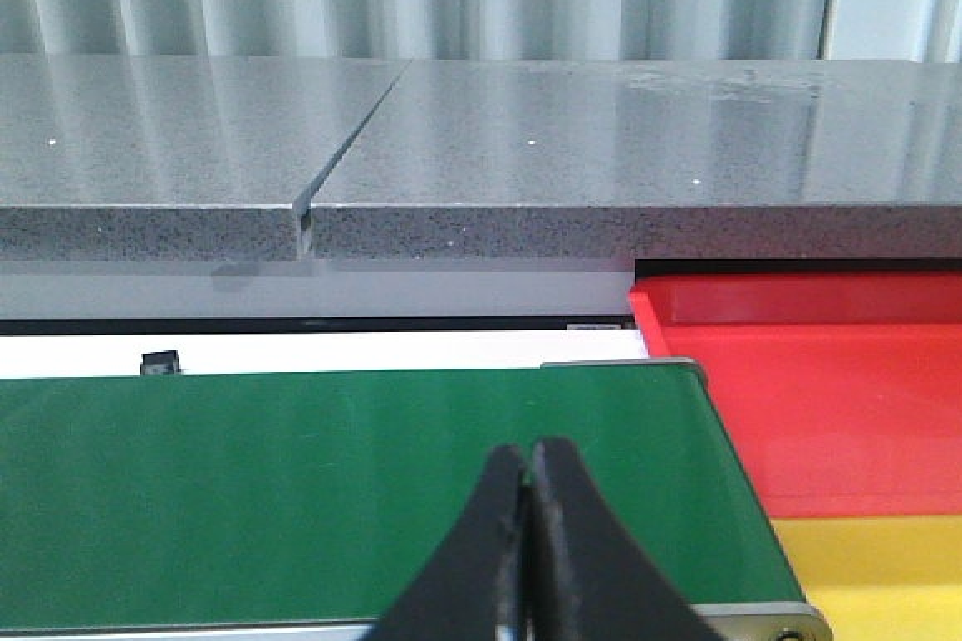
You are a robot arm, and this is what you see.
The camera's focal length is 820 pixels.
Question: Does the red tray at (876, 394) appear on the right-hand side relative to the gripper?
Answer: Yep

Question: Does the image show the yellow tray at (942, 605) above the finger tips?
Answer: Nope

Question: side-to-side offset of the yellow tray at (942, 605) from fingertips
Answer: Right 16.8 centimeters

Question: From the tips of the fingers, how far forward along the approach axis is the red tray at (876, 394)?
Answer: About 34.0 centimeters

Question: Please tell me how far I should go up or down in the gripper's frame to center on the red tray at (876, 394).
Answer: Down 16.4 centimeters

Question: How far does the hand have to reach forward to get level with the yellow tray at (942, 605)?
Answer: About 17.7 centimeters

